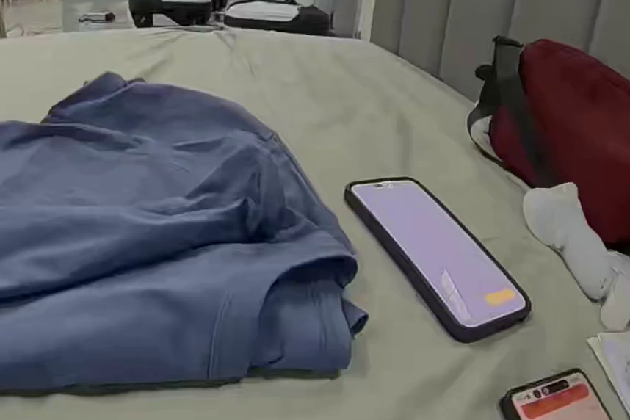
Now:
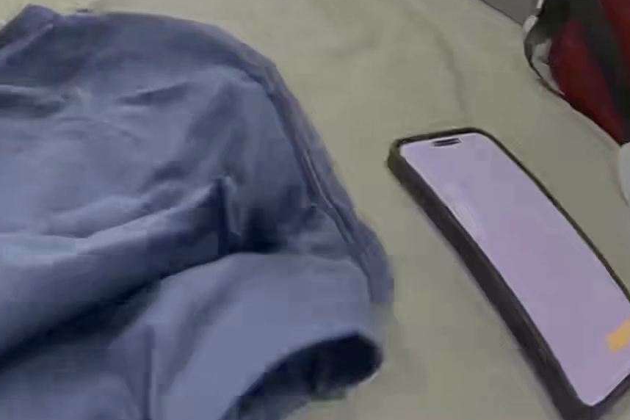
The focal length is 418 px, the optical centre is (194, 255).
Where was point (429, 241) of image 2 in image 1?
[361, 239]
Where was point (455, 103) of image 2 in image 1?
[398, 160]
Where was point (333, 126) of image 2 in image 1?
[308, 173]
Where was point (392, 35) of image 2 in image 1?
[365, 114]
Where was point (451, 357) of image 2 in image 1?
[368, 297]
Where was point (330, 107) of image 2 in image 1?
[308, 161]
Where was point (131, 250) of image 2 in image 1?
[185, 219]
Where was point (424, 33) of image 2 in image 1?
[391, 112]
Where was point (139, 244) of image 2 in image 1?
[189, 216]
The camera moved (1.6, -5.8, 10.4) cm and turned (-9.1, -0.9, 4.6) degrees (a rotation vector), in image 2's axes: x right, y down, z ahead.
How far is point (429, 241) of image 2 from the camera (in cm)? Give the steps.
In image 1: (361, 239)
Lens distortion: too large to triangulate
Estimated depth ≈ 16.4 cm
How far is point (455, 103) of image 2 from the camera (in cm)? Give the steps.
In image 1: (398, 160)
Lens distortion: too large to triangulate
Estimated depth ≈ 24.1 cm
